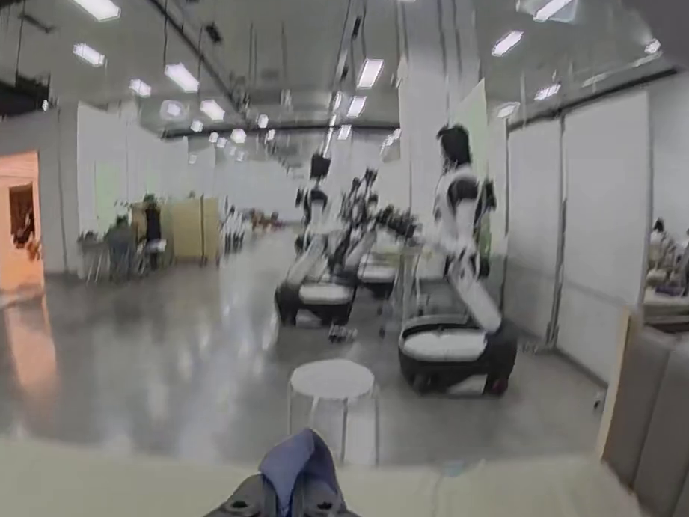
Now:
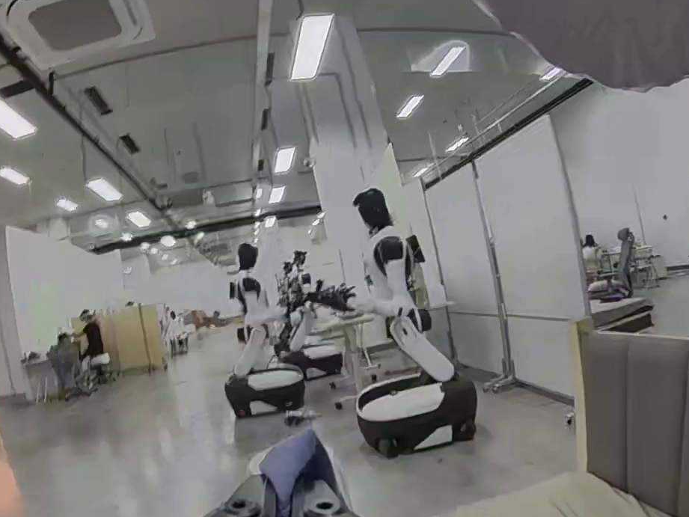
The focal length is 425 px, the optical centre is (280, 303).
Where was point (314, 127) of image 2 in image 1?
[406, 44]
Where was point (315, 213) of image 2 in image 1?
[391, 131]
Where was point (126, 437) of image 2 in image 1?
[169, 325]
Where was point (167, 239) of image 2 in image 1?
[237, 133]
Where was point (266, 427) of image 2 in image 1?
[308, 338]
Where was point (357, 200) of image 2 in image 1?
[441, 134]
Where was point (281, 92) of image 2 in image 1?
[378, 4]
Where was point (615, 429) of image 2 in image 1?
[637, 428]
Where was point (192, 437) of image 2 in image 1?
[236, 333]
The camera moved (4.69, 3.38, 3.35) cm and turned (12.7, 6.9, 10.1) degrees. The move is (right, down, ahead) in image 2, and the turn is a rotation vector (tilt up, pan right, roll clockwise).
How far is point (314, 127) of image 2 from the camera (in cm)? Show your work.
In image 1: (406, 44)
Lens distortion: too large to triangulate
Depth ≈ 601.5 cm
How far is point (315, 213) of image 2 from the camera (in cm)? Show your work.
In image 1: (391, 131)
Lens distortion: too large to triangulate
Depth ≈ 873.4 cm
